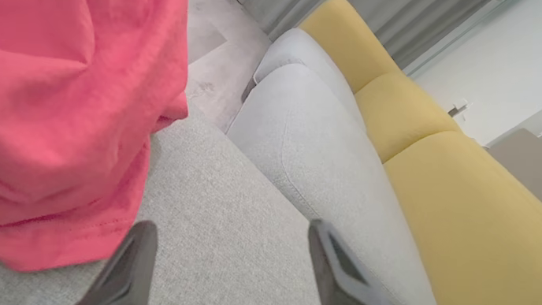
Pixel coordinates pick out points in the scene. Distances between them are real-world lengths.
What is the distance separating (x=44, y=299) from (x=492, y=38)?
322.5cm

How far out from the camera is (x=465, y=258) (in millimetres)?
1012

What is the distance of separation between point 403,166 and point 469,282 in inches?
29.19

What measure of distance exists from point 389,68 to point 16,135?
289.8cm

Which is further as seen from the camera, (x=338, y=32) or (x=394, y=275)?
(x=338, y=32)

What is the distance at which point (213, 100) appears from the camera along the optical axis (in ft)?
5.161

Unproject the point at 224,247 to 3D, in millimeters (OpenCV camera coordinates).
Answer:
(-34, 70, 277)

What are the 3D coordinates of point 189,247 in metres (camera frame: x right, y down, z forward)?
(-0.053, 0.062, 0.245)

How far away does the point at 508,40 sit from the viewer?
264.4cm

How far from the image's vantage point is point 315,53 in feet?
6.974

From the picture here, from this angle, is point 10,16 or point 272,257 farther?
point 272,257

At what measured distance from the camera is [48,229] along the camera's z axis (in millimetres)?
162

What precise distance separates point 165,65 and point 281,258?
21.0cm

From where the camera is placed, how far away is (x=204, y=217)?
0.918 feet

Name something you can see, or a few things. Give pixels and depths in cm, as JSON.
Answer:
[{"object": "garment", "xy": [25, 59], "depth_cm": 12.1}]

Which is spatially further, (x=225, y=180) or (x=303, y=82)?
(x=303, y=82)

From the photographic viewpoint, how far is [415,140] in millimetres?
1776

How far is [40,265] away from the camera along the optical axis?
0.152 m
